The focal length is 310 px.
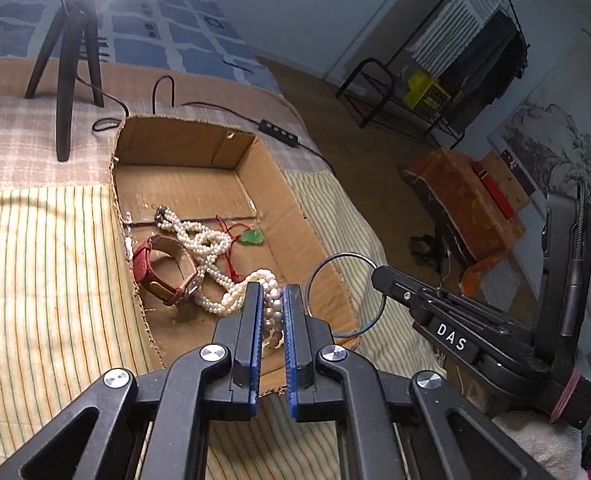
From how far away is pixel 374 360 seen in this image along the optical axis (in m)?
0.343

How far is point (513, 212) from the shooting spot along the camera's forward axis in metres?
1.537

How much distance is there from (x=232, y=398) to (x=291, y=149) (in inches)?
18.43

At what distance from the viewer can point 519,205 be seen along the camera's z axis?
1.513 meters

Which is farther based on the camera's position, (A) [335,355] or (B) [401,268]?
(B) [401,268]

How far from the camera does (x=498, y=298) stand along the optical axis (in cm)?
158.7

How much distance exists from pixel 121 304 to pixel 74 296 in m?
0.040

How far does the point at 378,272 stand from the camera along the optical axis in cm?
23.0

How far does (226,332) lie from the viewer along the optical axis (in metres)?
0.091

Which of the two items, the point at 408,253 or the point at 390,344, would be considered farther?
the point at 408,253

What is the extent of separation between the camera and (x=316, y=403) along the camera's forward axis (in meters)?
0.069

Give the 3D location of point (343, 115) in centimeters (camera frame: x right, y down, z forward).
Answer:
(29.8, -73.4, 173.5)

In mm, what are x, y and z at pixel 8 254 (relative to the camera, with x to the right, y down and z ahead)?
(-227, 18, 169)

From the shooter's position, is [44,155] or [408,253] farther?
[408,253]

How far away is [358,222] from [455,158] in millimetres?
1424

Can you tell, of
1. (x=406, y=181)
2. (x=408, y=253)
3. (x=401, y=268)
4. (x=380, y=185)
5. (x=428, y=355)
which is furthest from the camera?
(x=406, y=181)

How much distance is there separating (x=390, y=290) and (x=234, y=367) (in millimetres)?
161

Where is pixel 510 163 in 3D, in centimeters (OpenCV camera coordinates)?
(134.4, -43.6, 154.4)

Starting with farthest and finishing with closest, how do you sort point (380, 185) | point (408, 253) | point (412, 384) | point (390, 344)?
1. point (380, 185)
2. point (408, 253)
3. point (390, 344)
4. point (412, 384)

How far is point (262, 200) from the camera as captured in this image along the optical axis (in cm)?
34.8

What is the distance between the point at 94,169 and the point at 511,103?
138.49 inches

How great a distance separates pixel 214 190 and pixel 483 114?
11.031 ft

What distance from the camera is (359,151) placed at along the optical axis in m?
1.547
